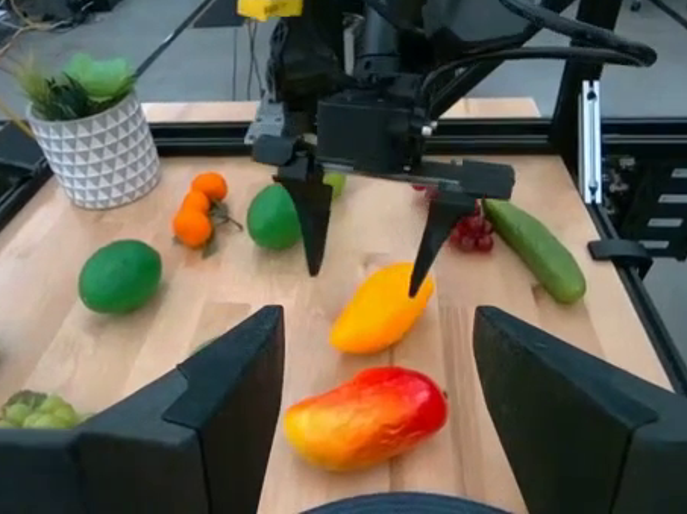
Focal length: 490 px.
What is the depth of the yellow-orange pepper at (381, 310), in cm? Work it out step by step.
Real size ≈ 5.7 cm
Opposite edges: (355, 293), (409, 329)
Size in pixels = √((409 − 355)² + (329 − 293)²) = 65 px
Depth = focal length × real size / size in pixels = 490 × 5.7 / 65 = 43.0 cm
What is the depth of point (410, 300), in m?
0.43
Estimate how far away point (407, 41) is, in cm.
30.6
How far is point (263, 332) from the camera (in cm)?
8.8
